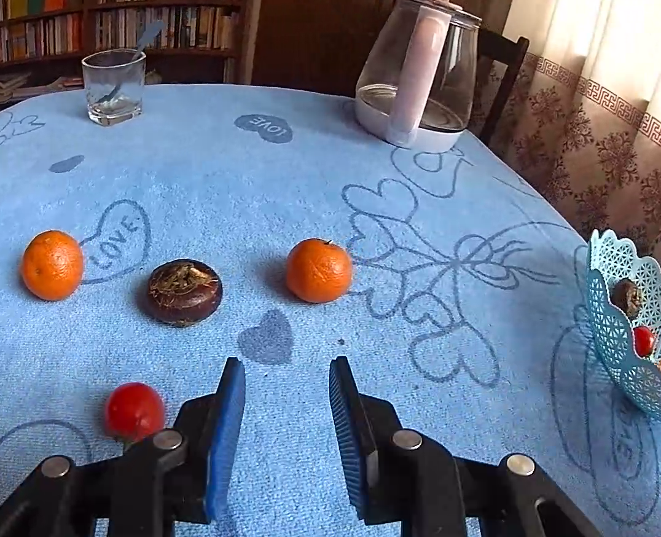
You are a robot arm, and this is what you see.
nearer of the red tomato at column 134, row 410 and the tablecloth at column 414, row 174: the red tomato
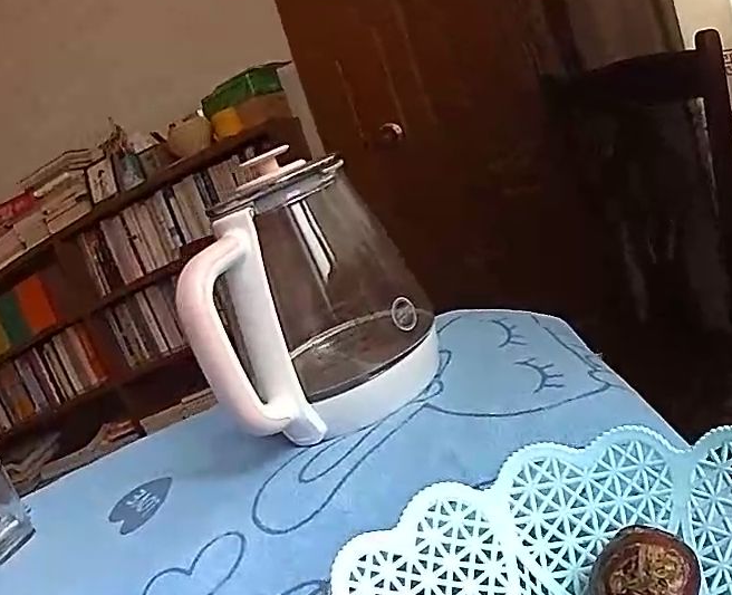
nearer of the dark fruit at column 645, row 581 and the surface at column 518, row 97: the dark fruit at column 645, row 581
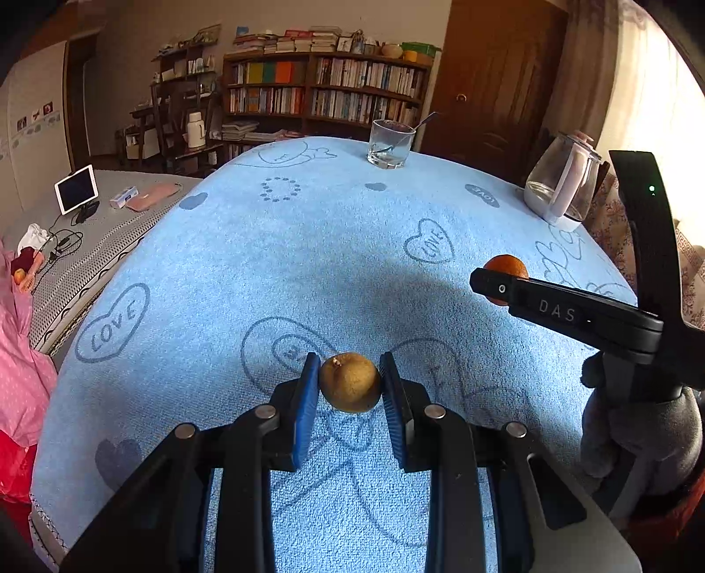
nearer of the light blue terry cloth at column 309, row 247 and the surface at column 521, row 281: the surface at column 521, row 281
